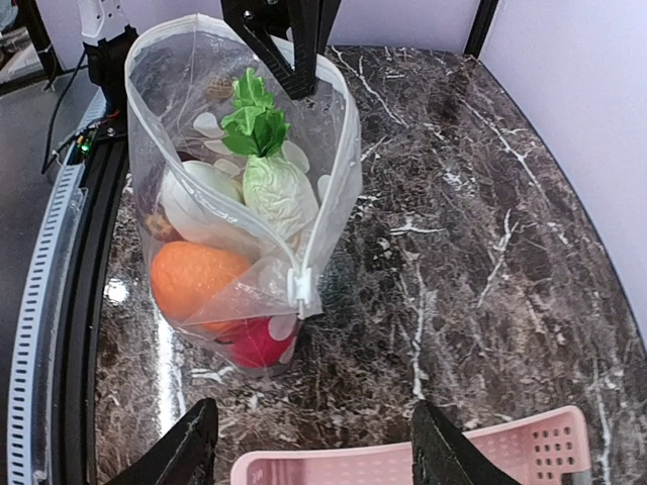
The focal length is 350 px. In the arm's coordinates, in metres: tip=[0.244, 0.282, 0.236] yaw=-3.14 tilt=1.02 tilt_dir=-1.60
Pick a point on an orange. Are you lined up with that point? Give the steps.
Orange: pixel (189, 272)
Going straight down, the gripper lands at: (303, 433)
Error right in the picture ≈ -0.071 m
Error up in the picture ≈ 0.083 m
Picture right, in the arm's axes = (cos(yaw), sin(yaw)) = (cos(-3.14), sin(-3.14)) = (-1.000, -0.002)
Picture up, in the arm's axes = (-sin(yaw), cos(yaw)) = (0.002, -1.000)
Move = error right × picture right + error up × picture up = -0.071 × (-1.000, -0.002) + 0.083 × (0.002, -1.000) = (0.071, -0.083) m
Goal = tip + move = (0.244, 0.282) + (0.071, -0.083) = (0.315, 0.199) m
Length of the move = √(0.071² + (-0.083)²) = 0.109 m
Lined up (within 0.02 m)? 0.109 ≥ 0.02, so no
